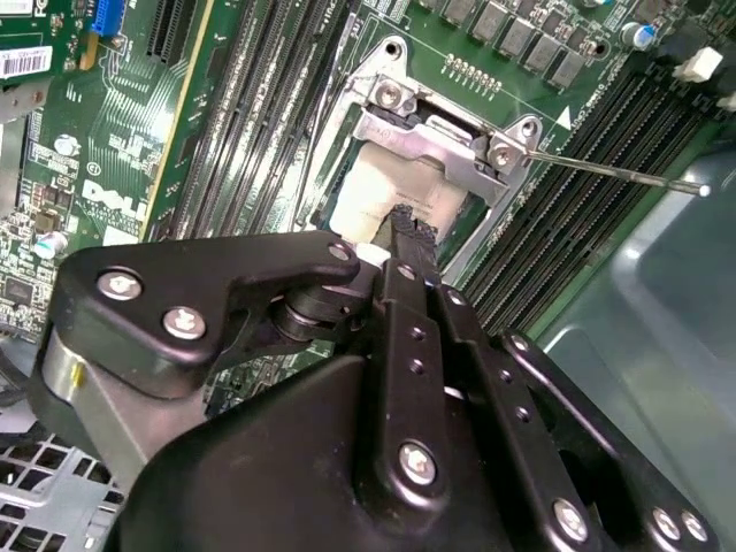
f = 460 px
Query: Estimate depth: the surface at <576, 408>. Give it in m.
Result: 0.101 m.
Query: Estimate depth: the surface at <354, 145>. Give it in m.
Result: 0.164 m.
Query: Estimate depth: the surface at <713, 258>. Give it in m.
Result: 0.152 m.
